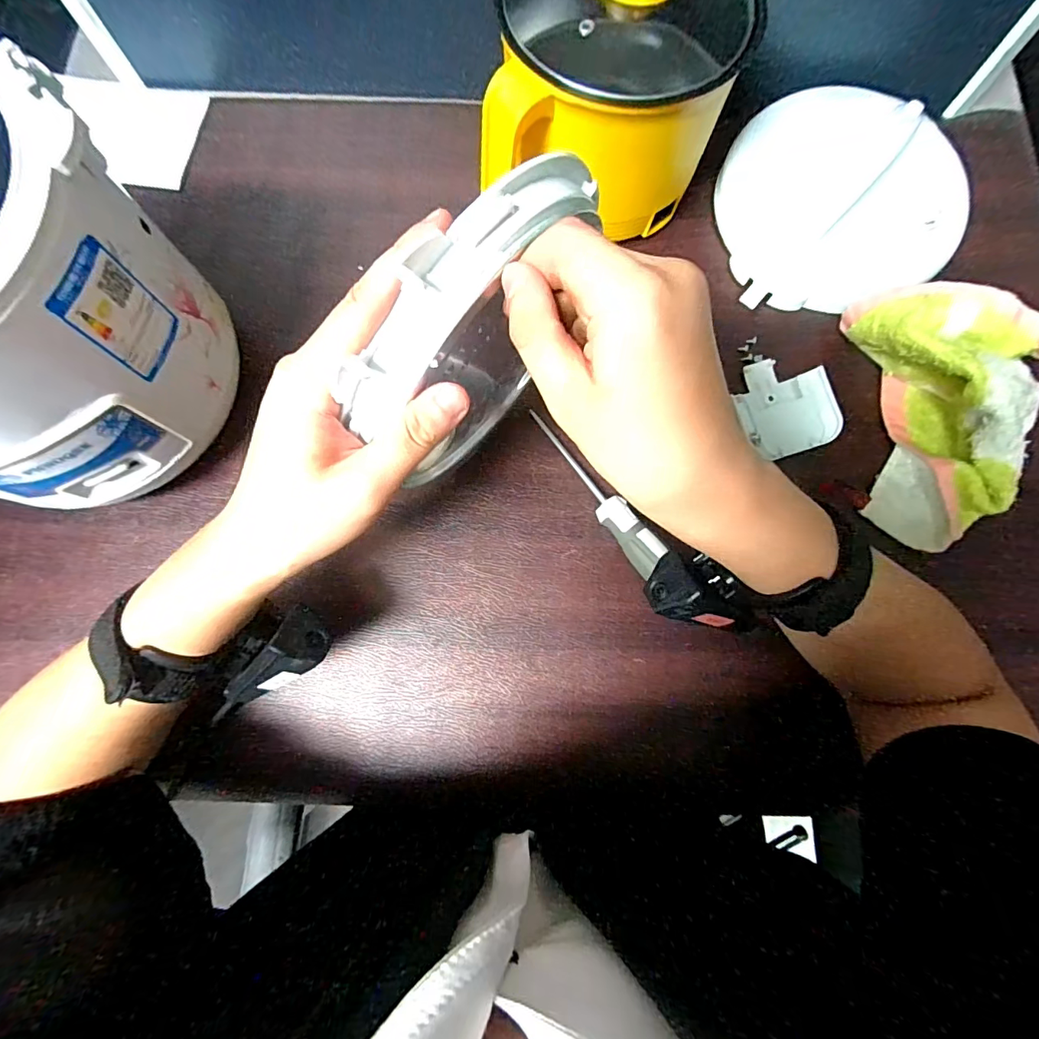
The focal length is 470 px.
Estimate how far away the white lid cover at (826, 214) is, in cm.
39.3
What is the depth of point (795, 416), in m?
0.365
